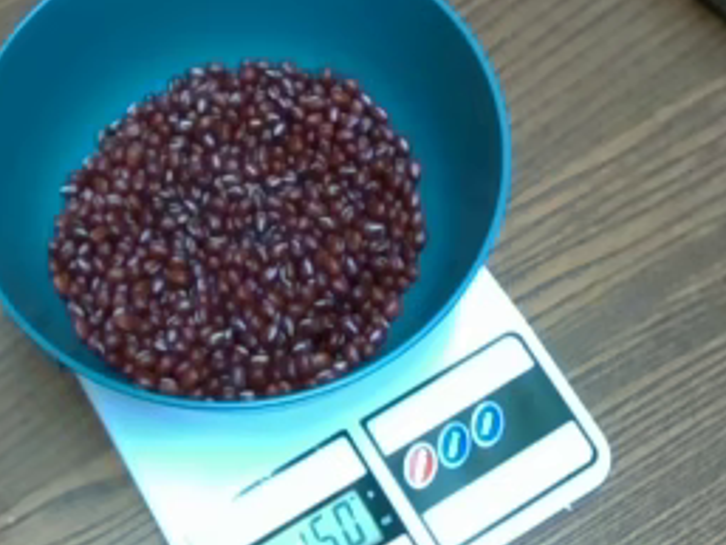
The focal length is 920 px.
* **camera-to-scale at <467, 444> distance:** 33.1 centimeters.
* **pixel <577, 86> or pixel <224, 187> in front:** Pixel <224, 187>.
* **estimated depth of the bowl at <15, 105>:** 29.7 centimeters.
